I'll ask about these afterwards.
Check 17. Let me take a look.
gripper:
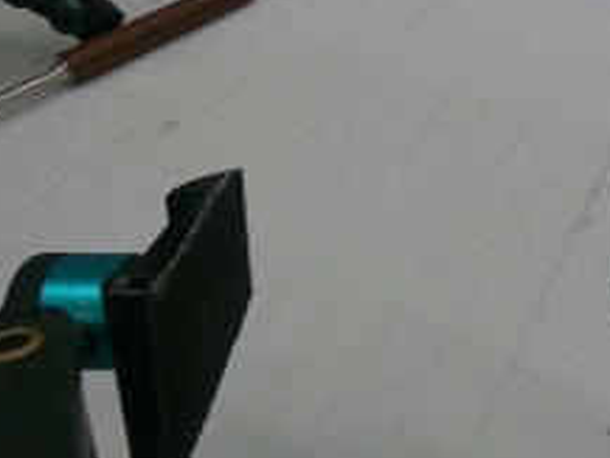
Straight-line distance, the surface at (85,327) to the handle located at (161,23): 297 mm.
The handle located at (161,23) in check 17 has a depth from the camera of 341 mm.
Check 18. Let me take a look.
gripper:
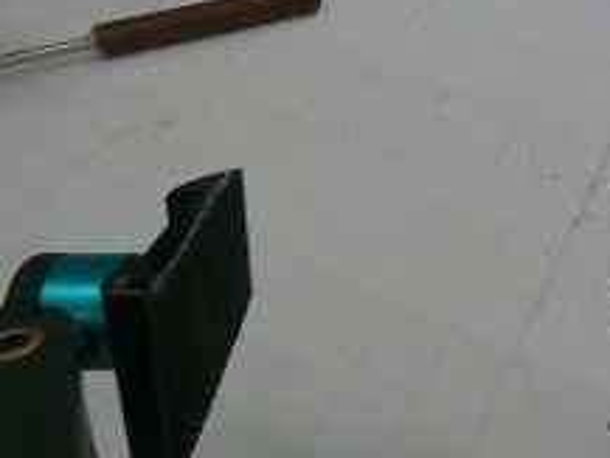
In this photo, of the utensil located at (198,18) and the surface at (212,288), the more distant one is the utensil located at (198,18).
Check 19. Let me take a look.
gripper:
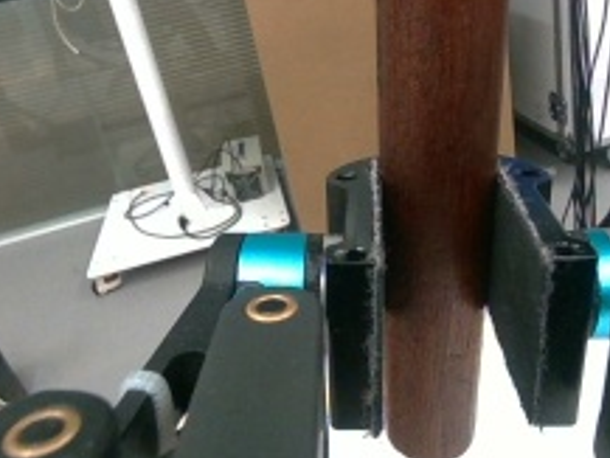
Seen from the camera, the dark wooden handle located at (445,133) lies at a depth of 86 mm.
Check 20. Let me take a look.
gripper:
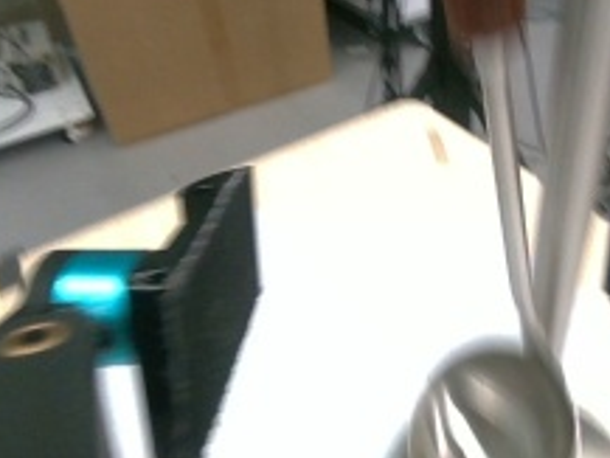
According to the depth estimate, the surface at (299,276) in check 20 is 482 mm from the camera.
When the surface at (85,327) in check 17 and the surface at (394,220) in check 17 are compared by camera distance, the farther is the surface at (394,220) in check 17.
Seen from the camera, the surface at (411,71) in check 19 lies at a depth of 84 mm.
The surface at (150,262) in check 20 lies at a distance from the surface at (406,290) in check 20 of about 387 mm.
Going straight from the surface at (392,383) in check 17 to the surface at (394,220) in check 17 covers 69 mm.
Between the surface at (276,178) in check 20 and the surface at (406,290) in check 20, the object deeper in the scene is the surface at (276,178) in check 20.
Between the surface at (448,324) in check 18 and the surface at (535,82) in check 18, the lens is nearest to the surface at (448,324) in check 18.
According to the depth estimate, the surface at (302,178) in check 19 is 1944 mm from the camera.
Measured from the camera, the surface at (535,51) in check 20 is 2102 mm away.
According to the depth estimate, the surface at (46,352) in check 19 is 1864 mm from the camera.
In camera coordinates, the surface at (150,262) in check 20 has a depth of 81 mm.
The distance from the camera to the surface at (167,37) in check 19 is 2271 mm.
